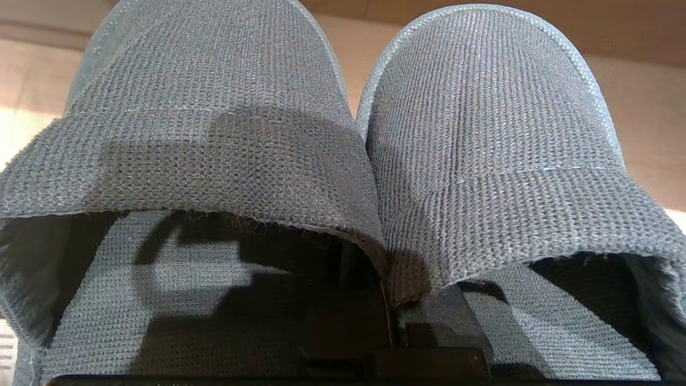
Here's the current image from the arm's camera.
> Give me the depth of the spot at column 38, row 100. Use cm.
61.5 cm
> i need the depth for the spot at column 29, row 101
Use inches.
24.2 in
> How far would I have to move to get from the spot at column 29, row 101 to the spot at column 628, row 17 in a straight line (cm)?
109.6 cm
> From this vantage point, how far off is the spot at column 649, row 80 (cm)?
61.7 cm
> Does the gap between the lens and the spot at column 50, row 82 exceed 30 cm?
Yes
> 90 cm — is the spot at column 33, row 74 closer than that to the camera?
Yes
